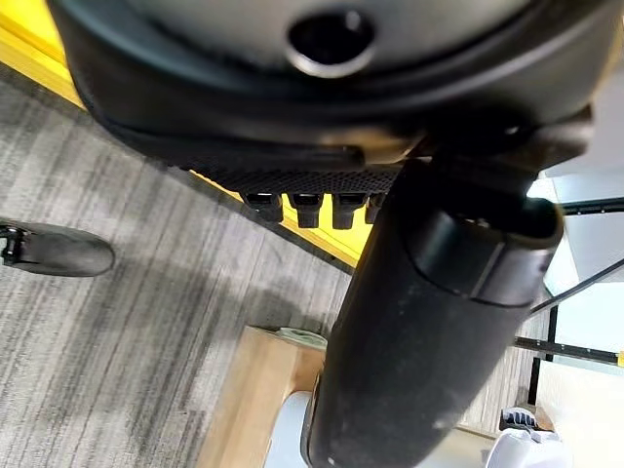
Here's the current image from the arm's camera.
Operator: Which of the two, the point at <393, 334> or the point at <30, 306>, is further from the camera?
Robot: the point at <30, 306>
Operator: hey which is further back, the point at <144, 204> or the point at <275, 166>
Robot: the point at <144, 204>
Operator: How far does the point at <393, 334> sit from the point at <30, 306>?
Robot: 24.3 inches
Operator: depth from camera for the point at <119, 209>
Robot: 20.2 inches
